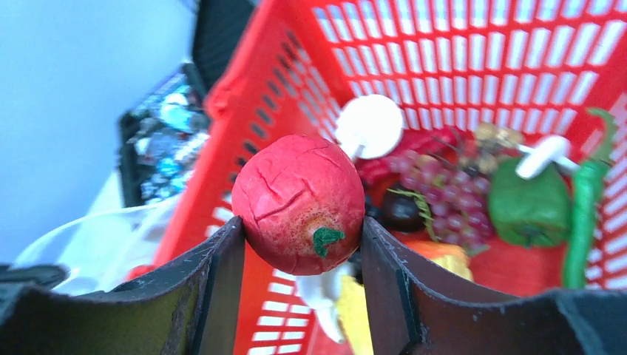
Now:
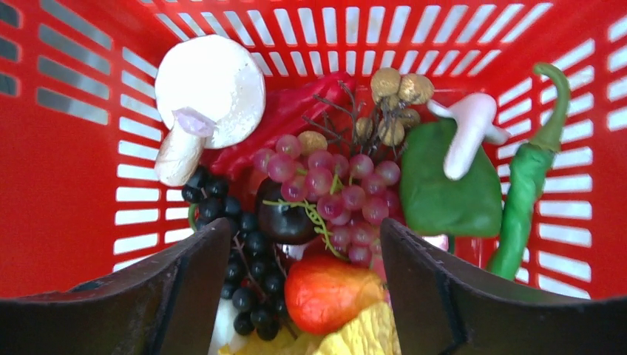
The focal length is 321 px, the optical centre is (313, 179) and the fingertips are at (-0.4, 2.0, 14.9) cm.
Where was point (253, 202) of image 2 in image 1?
[381, 199]
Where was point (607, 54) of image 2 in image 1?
out of view
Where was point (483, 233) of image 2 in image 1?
[551, 222]
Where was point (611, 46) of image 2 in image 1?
out of view
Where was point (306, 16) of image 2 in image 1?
[434, 84]
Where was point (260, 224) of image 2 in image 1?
[383, 211]
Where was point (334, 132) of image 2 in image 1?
[444, 159]
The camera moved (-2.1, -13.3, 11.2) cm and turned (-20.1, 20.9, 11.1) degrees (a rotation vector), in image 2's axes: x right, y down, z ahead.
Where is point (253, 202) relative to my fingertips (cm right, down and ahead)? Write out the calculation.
Match in image 1: (381, 199)
Lens distortion: small
With the camera's turn undone = (381, 199) rotated by (20.1, -20.9, -11.1) degrees = (254, 81)
Parallax in y = 81 − 202 = -121 px
Pixels from centre = 81 − 179 = -98 px
Depth = (focal length × move down − pixels from centre × move ahead) ÷ parallax = (321 × (-13.3) − (-98) × 11.2) ÷ (-121) = (-4269.3 − (-1097.6)) ÷ (-121) = -3171.7 ÷ (-121) = 26.2 cm
Right of the camera = (x − centre x) × depth ÷ focal length = (253 − 313) × 26.2 ÷ 321 = -4.9 cm
Down from the camera = (y − centre y) × depth ÷ focal length = (202 − 179) × 26.2 ÷ 321 = 1.9 cm
From the fingertips = (right, down, depth) − fingertips = (-4.9, 1.9, 26.2) − (-0.4, 2.0, 14.9) = (-4.5, -0.1, 11.3) cm
Between the fingers? no
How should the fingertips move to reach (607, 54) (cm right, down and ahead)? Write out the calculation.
Match in image 1: out of view, so can't triangulate
Depth ≈ 16.1 cm
Right of the camera ≈ 14.9 cm
Down from the camera ≈ -6.4 cm
From the fingertips = (right, down, depth) − fingertips = (14.9, -6.4, 16.1) − (-0.4, 2.0, 14.9) = (15.3, -8.4, 1.2) cm
Between the fingers? no
